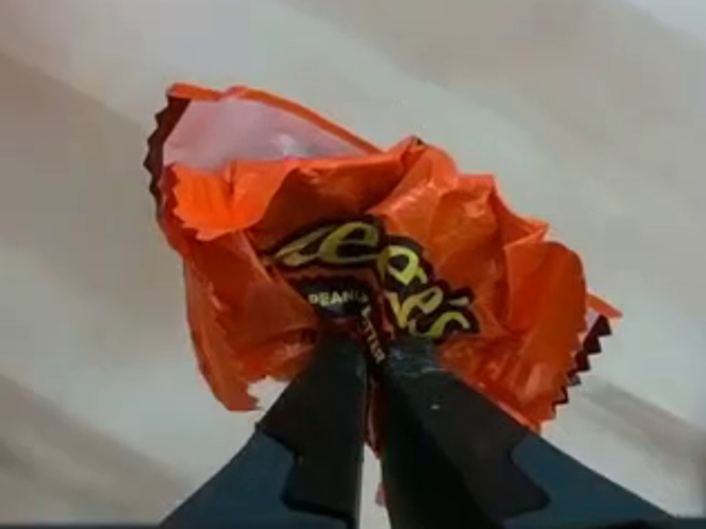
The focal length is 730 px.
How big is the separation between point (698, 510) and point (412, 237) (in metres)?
0.142

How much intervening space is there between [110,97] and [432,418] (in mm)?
129

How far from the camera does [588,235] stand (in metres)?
0.189

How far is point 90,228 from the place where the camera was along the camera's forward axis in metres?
0.176

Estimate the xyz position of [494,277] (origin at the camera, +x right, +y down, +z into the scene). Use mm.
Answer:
(22, 2, 116)

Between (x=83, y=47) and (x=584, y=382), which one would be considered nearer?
(x=83, y=47)

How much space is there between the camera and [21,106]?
0.559ft

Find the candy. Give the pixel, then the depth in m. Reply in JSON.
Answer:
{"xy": [374, 293], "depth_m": 0.112}

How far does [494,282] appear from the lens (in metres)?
0.116

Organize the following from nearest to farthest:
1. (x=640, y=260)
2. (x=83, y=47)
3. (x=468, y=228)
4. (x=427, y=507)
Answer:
(x=427, y=507)
(x=468, y=228)
(x=83, y=47)
(x=640, y=260)

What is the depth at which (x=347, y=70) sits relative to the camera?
7.00 inches

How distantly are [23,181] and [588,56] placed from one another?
0.470 feet

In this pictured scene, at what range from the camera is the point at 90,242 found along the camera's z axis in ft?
0.577

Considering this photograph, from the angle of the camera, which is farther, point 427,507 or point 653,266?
point 653,266

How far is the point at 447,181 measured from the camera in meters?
0.116

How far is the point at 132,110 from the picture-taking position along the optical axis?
0.173 meters

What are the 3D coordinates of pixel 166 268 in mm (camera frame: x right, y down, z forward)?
(-47, 1, 179)
